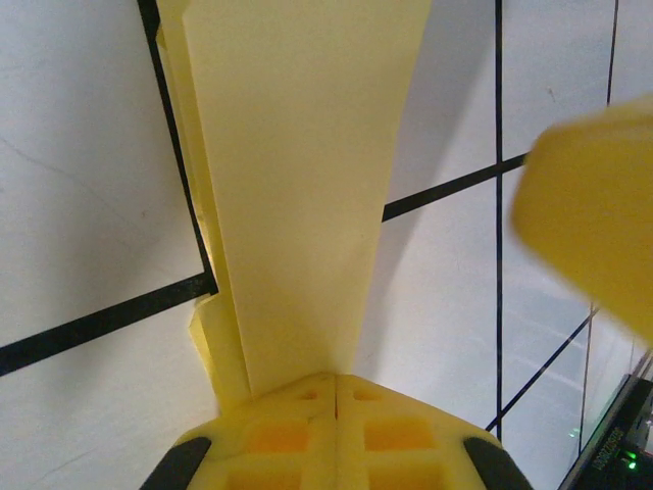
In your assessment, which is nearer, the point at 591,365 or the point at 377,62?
the point at 377,62

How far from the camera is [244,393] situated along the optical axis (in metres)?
0.079

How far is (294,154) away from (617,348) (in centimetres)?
29.9

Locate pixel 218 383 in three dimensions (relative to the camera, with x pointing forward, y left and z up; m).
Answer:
(0.076, 0.020, -0.026)

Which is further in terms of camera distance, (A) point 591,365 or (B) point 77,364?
(A) point 591,365

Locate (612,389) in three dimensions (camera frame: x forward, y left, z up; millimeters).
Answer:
(283, -204, -101)

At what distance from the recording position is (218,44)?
0.063 m

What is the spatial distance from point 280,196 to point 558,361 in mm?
187

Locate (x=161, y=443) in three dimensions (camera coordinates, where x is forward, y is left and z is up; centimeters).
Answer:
(7.1, 2.9, -3.5)

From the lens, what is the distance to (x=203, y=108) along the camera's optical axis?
0.063 meters

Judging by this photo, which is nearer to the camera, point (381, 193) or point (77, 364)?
point (77, 364)

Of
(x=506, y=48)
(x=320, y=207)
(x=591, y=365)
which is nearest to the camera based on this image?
(x=320, y=207)

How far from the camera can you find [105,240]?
0.060m

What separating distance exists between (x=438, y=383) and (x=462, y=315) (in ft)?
0.075

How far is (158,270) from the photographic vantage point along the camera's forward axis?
6.6 cm

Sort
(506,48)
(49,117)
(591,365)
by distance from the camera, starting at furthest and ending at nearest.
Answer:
1. (591,365)
2. (506,48)
3. (49,117)

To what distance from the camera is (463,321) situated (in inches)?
5.17

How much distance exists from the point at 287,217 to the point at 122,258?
0.095 ft

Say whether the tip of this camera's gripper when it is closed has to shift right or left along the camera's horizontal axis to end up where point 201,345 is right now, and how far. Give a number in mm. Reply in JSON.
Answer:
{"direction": "left", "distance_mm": 24}

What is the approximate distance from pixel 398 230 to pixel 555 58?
99 mm

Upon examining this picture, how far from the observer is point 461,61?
10.8cm

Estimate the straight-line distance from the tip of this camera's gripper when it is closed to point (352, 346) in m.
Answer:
0.012

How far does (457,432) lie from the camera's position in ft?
0.215

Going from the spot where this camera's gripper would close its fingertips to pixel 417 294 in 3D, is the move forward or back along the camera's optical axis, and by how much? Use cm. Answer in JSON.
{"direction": "forward", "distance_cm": 1.9}

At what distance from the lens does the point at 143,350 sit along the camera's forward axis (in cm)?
6.6

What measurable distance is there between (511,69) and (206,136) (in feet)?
0.347

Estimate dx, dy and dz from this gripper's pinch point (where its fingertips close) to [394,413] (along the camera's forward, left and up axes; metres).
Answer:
(-0.022, -0.011, 0.004)
